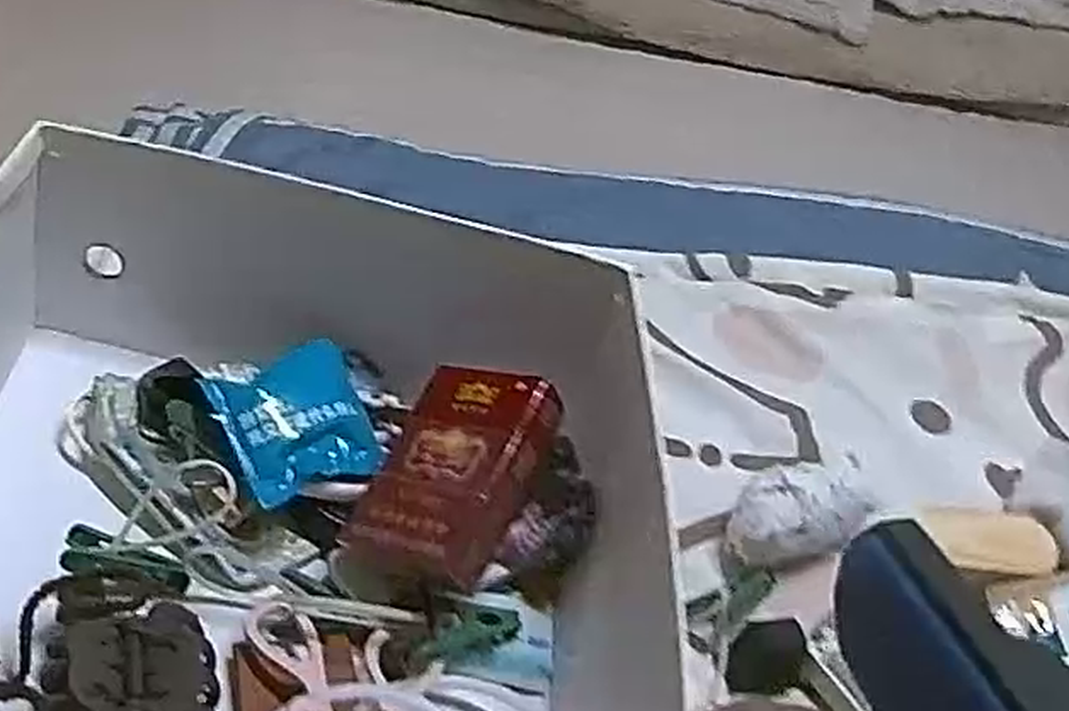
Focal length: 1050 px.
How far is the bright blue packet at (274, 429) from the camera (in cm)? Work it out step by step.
True size: about 5.7 cm
Endpoints: (229, 446), (358, 399)
Size in pixels = sqrt((358 - 229)^2 + (446 - 399)^2) = 137 px
Distance from the camera = focal length * true size / size in pixels = 1050 * 5.7 / 137 = 43.7 cm
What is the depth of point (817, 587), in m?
0.43
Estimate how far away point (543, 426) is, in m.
0.40
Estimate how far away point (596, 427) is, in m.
0.42
